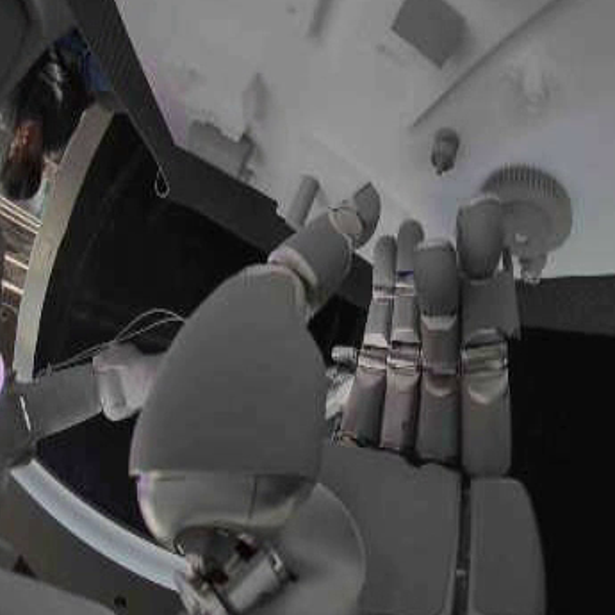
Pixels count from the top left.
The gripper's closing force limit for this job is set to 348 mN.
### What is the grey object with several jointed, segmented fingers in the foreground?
It is a robotic hand.

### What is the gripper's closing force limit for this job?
348 mN

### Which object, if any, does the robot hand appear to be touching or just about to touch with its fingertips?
A round grey part with ridged edges

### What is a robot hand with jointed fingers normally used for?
It is normally used for grasping and handling objects.

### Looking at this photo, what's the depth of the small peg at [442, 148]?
approx. 10.2 centimeters

